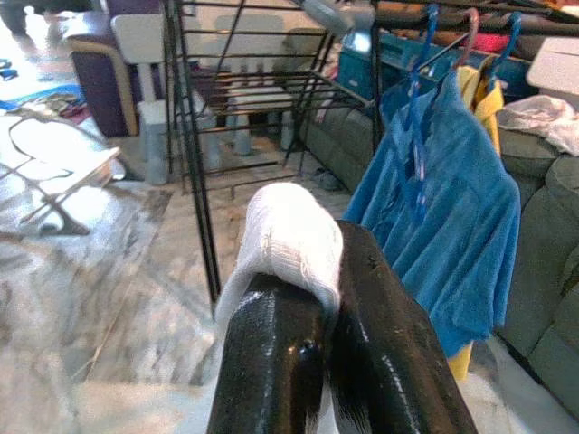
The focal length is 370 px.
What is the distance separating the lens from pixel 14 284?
107.7cm

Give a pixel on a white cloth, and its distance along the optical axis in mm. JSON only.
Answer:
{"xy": [285, 239], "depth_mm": 64}

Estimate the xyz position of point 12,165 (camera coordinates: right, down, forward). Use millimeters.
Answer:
(-1198, -219, 1562)

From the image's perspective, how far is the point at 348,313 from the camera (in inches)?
2.39

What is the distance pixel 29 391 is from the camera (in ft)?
2.775

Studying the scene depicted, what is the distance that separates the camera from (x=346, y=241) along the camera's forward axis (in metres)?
0.074

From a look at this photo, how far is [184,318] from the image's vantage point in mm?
1037

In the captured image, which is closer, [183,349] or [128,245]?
[183,349]

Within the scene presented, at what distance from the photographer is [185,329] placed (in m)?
1.008

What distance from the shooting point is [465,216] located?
42.6 cm

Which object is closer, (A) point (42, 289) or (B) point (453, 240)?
(B) point (453, 240)

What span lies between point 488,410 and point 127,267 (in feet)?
3.598

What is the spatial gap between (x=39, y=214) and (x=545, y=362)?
1.628 metres

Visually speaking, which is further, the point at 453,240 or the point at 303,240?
the point at 453,240

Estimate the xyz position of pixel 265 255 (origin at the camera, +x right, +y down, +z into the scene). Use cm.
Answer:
(-0.5, 0.7, 6.3)

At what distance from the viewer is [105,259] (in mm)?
1187

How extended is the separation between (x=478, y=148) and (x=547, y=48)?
2.504 ft

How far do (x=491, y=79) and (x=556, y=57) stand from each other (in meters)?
0.638
